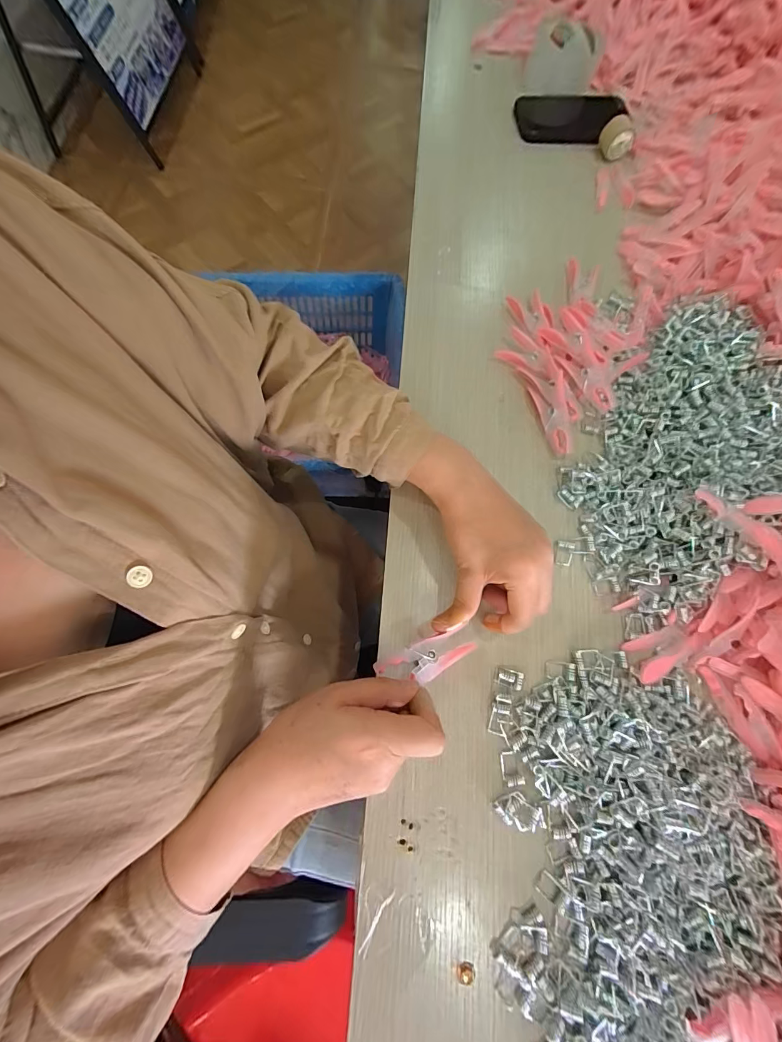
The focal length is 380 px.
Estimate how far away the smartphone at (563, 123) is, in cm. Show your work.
Edge pixels: (513, 114), (627, 114)
True size parallel to the image plane ≈ 15.2 cm
Size in pixels = 627 - 513 = 114 px
Depth = focal length · true size / size in pixels = 380 · 15.2 / 114 = 50.7 cm
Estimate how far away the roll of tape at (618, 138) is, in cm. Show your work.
Edge pixels: (616, 116), (616, 161)
True size parallel to the image plane ≈ 5.8 cm
Size in pixels = 161 - 116 = 45 px
Depth = focal length · true size / size in pixels = 380 · 5.8 / 45 = 49.0 cm
